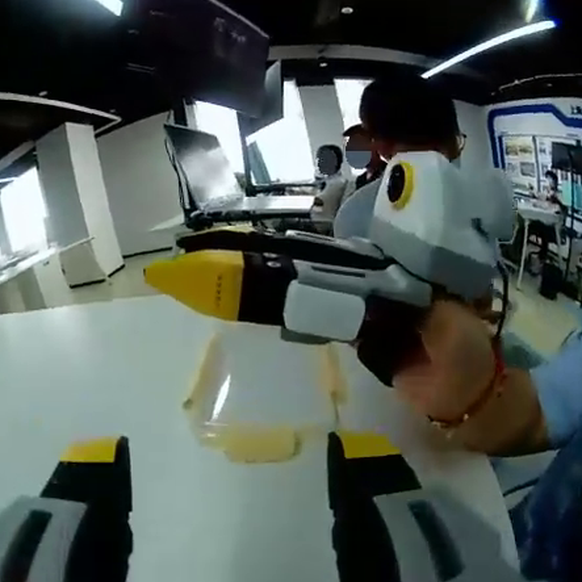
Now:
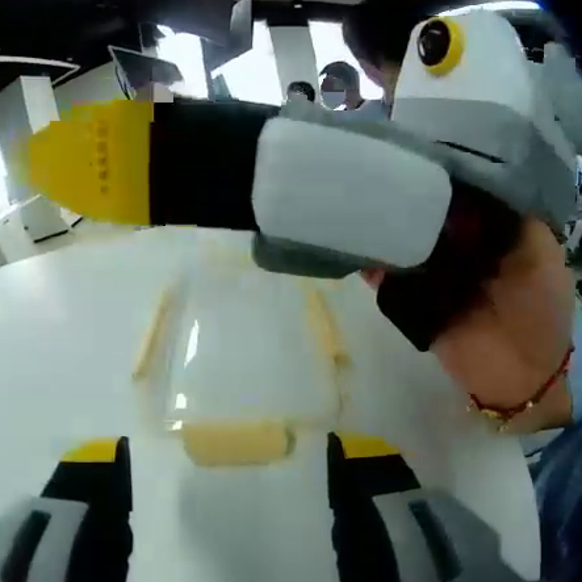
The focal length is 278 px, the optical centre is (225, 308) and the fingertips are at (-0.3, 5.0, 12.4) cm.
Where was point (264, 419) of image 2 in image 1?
[279, 431]
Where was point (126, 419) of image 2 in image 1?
[167, 431]
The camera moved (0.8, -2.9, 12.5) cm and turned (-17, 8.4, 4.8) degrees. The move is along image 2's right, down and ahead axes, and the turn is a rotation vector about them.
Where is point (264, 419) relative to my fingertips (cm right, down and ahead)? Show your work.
Same point in image 1: (279, 431)
Lens distortion: too large to triangulate
Estimated depth ≈ 15.8 cm
Right of the camera ≈ 2.4 cm
Down from the camera ≈ 6.8 cm
From the fingertips = (right, down, depth) - fingertips = (2.4, 6.8, 15.8) - (-0.3, 5.0, 12.4) = (2.7, 1.8, 3.4) cm
Is that point where the fingertips would close? no
